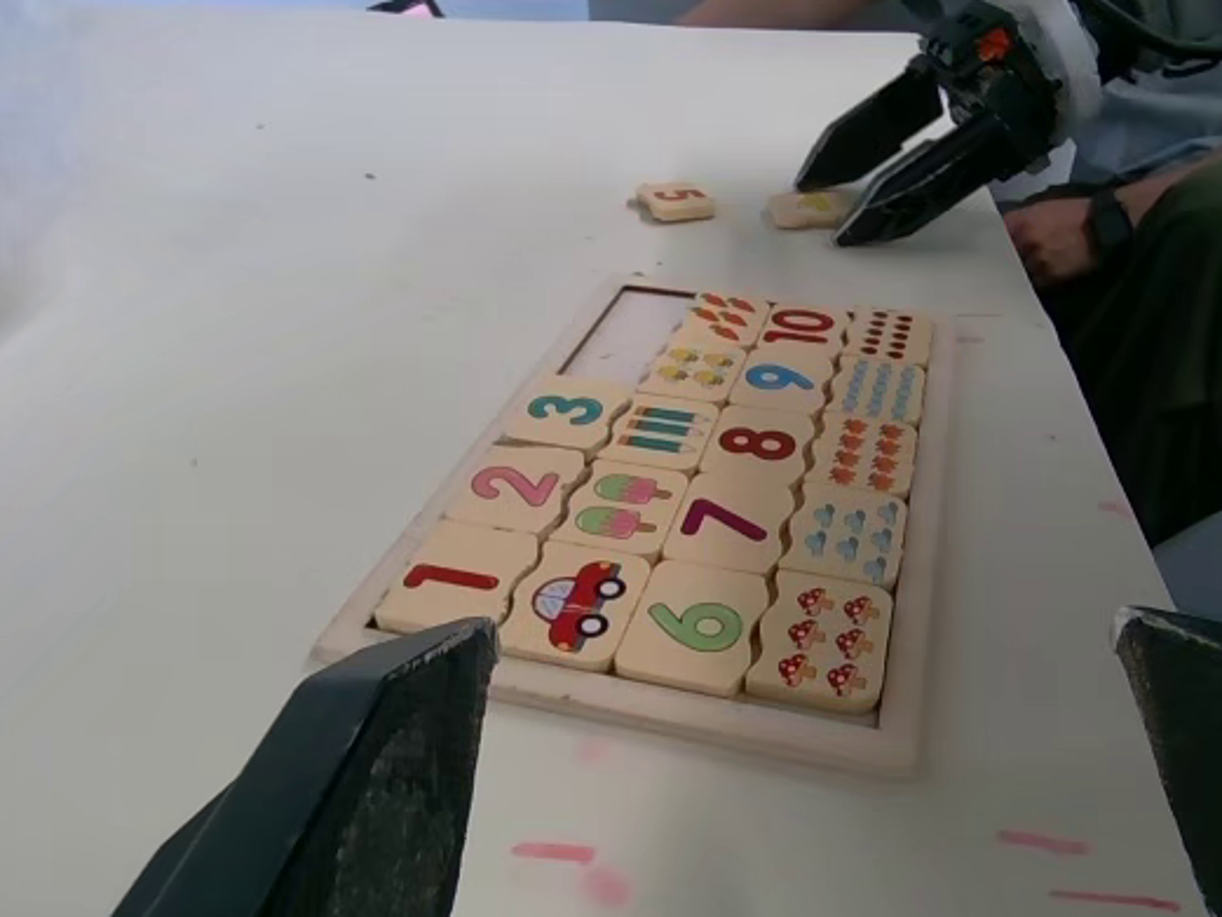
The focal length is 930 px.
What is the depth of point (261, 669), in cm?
20.0
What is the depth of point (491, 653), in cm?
10.6
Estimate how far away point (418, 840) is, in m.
0.08
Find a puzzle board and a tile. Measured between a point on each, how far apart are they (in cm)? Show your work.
Puzzle board: at (688, 526), depth ≈ 23.4 cm
Tile: at (688, 641), depth ≈ 20.4 cm
Gap across the image ≈ 2.6 cm
Depth gap = 23.4 − 20.4 = 3.0 cm
Straight-line distance = √(gap across the image² + depth gap²) = √(2.6² + 3.0²) = 4.0 cm
